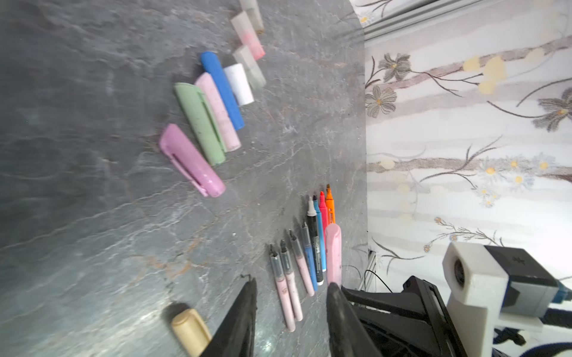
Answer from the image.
L/R of the pink cap at (205,83) w.r.t. gripper:
left
the pink cap at (205,83) forward separation from the gripper tips along the gripper's pointing direction:
9.9 cm
gripper-frame up/down to the pink cap at (205,83):
up: 7.9 cm
